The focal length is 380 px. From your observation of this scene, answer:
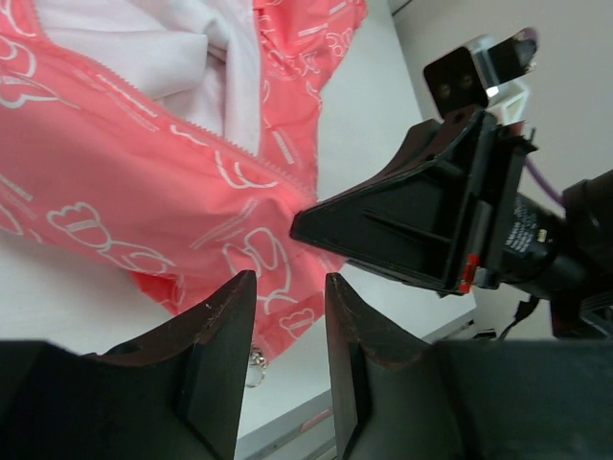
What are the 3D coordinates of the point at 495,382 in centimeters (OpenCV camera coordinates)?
(1.6, 1.3, 3.2)

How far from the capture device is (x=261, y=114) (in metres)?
0.375

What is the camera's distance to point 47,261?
236 millimetres

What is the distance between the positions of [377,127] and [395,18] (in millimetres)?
420

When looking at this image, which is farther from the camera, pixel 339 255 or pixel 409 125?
pixel 409 125

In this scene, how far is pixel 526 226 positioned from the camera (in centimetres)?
20.4

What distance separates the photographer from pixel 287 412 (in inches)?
13.31

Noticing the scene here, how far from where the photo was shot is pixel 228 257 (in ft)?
0.636

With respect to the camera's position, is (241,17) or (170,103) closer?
(170,103)

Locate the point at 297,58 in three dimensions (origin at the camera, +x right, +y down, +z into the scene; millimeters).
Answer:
(-7, -214, 450)

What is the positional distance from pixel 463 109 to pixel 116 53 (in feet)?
0.753

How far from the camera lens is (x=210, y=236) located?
0.602 feet

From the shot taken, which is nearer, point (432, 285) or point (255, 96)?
point (432, 285)

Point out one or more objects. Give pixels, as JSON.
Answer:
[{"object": "small metal pull ring", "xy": [254, 359]}]

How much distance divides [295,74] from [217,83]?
0.112m

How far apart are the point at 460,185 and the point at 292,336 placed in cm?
21.3

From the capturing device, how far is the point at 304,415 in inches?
13.82

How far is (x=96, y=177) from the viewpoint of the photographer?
6.54 inches
